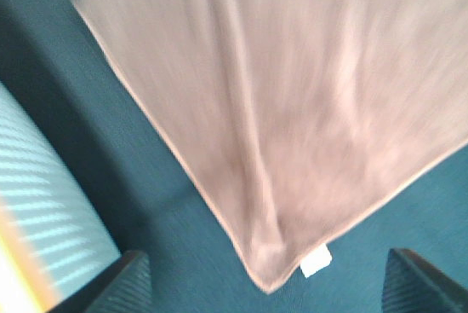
> Do you need to move left to be aligned with the brown cloth located at (303, 101)?
no
> Along the approach direction, how far is the brown cloth located at (303, 101) past the fingertips?
0.299 m
